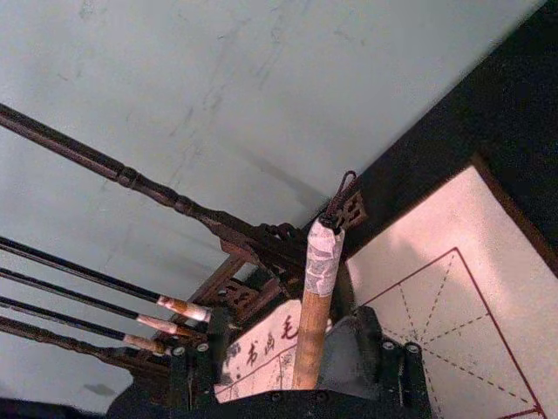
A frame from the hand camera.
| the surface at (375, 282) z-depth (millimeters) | 283 |
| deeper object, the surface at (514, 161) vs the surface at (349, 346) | surface at (514, 161) |
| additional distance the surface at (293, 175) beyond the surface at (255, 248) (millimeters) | 120 |
